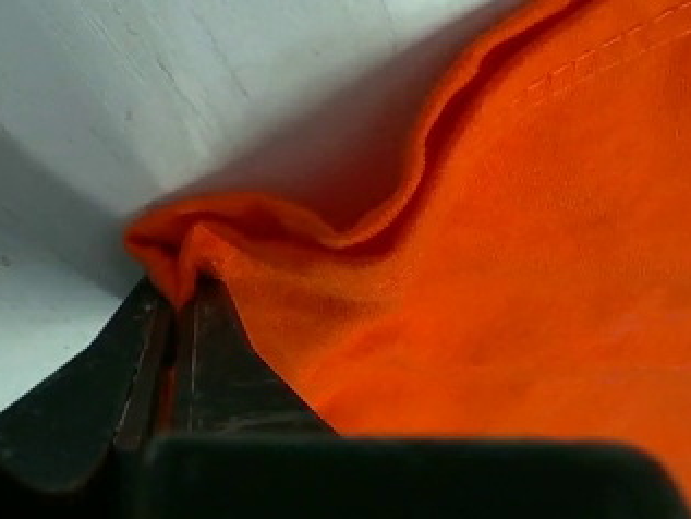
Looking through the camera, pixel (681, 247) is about 18 centimeters away.
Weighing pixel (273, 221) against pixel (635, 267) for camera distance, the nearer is pixel (273, 221).
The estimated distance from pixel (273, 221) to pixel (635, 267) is 8 centimeters.
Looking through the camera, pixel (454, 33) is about 12 centimeters away.
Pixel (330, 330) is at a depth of 16 centimeters.
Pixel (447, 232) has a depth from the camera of 15 centimeters.
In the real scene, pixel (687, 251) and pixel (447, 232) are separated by 6 centimeters, point to point.
